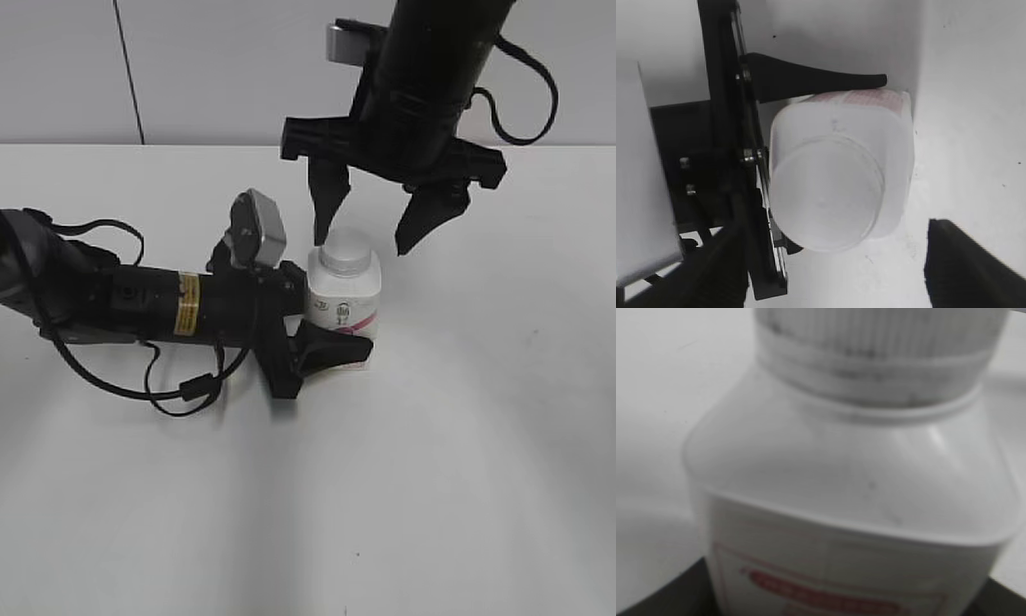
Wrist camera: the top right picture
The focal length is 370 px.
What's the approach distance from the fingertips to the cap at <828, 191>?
Approx. 0.3in
